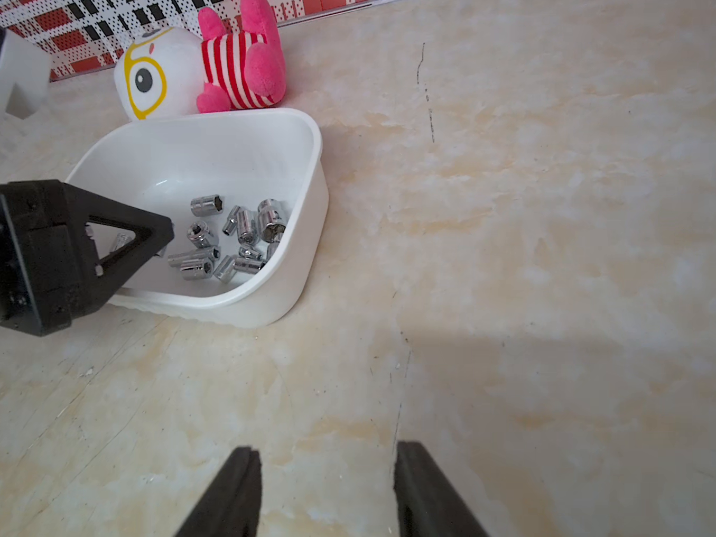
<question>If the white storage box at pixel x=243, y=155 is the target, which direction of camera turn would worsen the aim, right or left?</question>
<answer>Right</answer>
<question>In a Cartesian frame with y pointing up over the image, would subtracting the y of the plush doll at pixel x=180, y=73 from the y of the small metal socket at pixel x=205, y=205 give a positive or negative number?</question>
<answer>Negative</answer>
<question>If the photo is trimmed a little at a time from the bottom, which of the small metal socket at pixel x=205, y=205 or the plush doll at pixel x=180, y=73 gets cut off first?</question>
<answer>The small metal socket</answer>
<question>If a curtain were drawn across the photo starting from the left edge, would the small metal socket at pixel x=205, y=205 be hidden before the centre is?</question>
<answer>Yes</answer>
